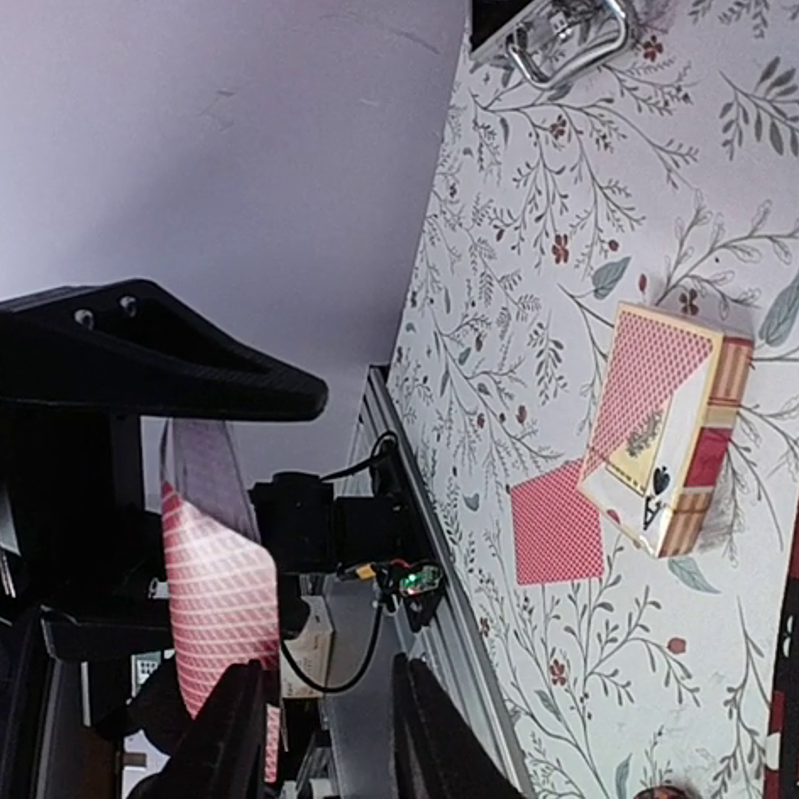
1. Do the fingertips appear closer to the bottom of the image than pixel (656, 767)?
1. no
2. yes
1. no
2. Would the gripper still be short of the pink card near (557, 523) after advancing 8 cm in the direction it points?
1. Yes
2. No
1. Yes
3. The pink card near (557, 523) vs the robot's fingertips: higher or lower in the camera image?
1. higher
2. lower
1. higher
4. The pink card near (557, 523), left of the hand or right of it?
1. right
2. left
1. right
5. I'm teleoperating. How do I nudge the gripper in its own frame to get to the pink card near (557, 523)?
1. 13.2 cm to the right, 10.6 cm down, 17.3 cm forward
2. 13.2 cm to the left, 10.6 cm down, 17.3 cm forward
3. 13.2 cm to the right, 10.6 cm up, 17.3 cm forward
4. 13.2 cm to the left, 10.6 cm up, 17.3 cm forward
1. 13.2 cm to the right, 10.6 cm down, 17.3 cm forward
